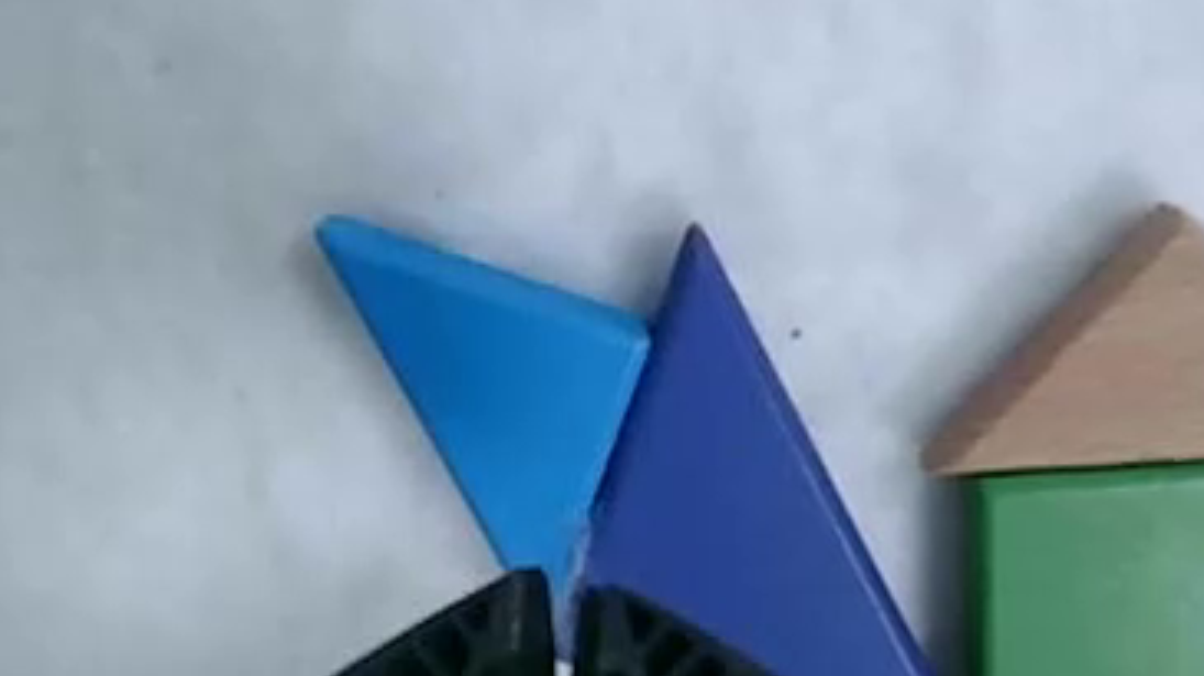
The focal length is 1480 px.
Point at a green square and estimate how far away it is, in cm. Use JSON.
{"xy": [1156, 614], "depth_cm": 14.9}
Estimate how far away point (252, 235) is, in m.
0.150
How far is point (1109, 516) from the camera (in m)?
0.147
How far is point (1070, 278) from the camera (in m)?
0.148
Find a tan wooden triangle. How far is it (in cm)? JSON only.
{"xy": [1172, 364], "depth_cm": 14.2}
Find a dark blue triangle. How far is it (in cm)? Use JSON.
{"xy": [743, 516], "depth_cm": 14.7}
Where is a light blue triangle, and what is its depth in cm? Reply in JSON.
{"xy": [499, 364], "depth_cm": 14.3}
